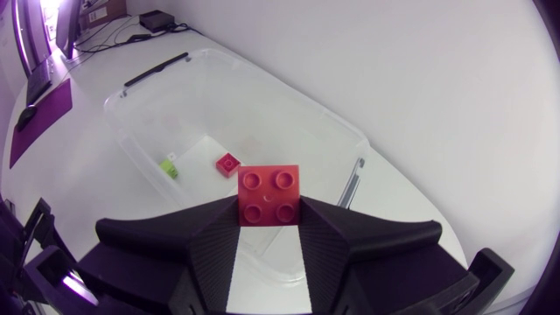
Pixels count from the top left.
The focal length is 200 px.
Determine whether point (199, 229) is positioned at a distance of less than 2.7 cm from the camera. no
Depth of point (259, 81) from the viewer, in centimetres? 25.7
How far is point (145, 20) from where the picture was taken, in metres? 0.665
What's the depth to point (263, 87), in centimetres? 25.8
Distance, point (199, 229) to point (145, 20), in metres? 1.060
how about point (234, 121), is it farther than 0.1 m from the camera yes
